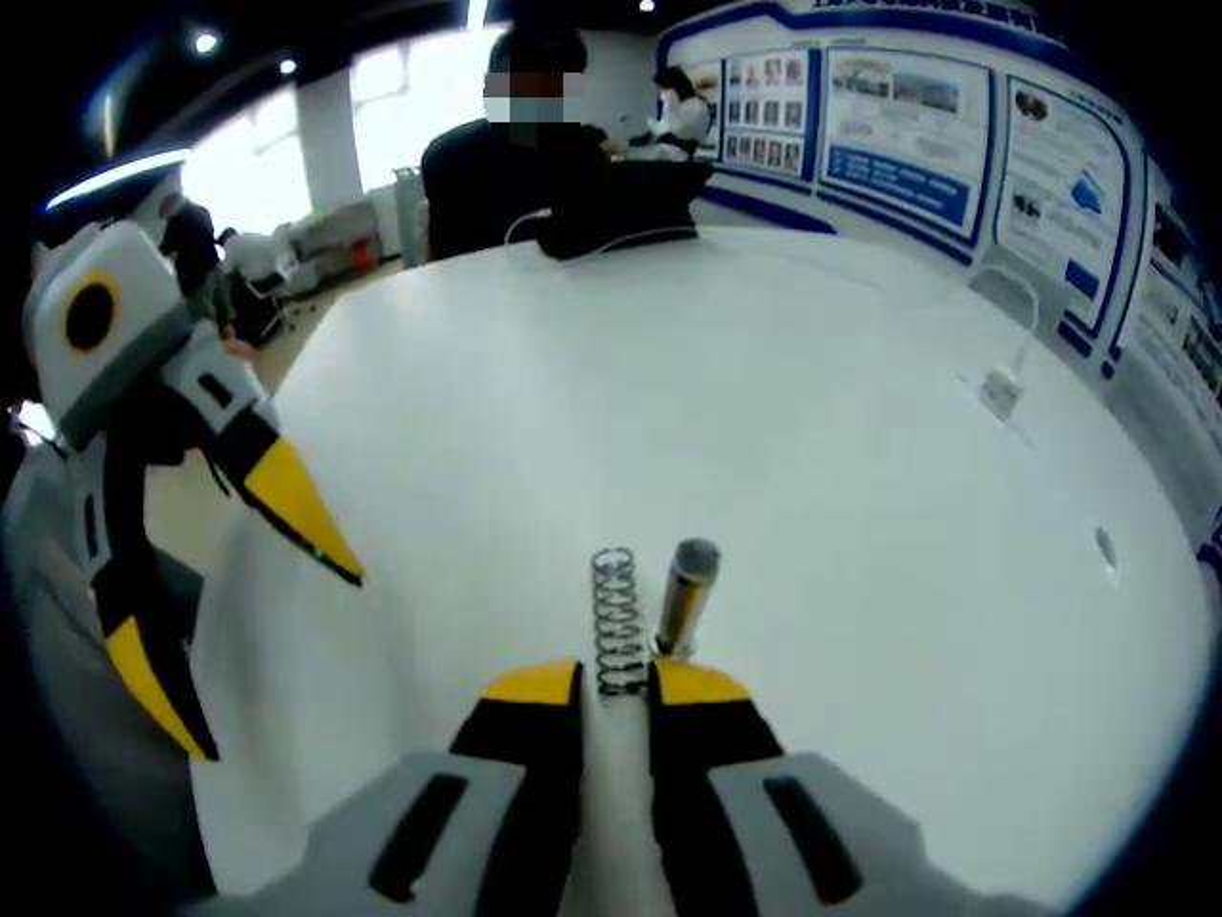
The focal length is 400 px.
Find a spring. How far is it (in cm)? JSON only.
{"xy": [611, 616], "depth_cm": 13.4}
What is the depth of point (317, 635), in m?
0.123
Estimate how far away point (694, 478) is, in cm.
18.3
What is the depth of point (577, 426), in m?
0.209
